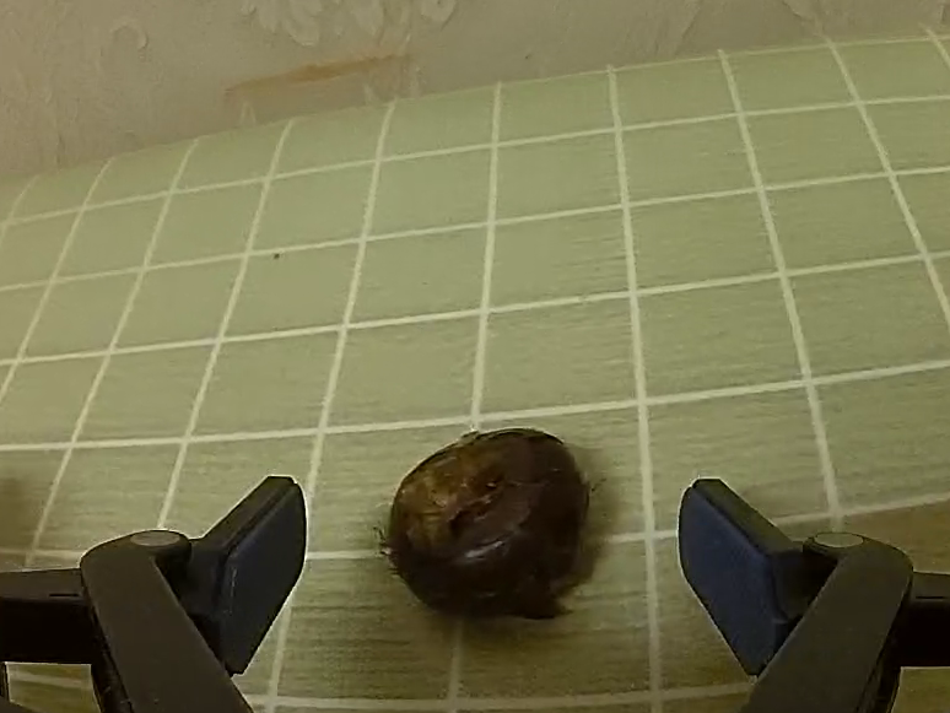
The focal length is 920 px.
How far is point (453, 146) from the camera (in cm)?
28.7
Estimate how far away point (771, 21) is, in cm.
31.4
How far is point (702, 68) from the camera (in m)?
0.292
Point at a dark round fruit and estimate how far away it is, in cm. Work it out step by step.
Pixel: (482, 533)
Edge pixels: (391, 510), (582, 531)
Size in pixels = √((582 - 391)² + (531 - 510)²) = 192 px
True size ≈ 3.6 cm
Distance from the camera = focal length · true size / size in pixels = 920 · 3.6 / 192 = 17.2 cm
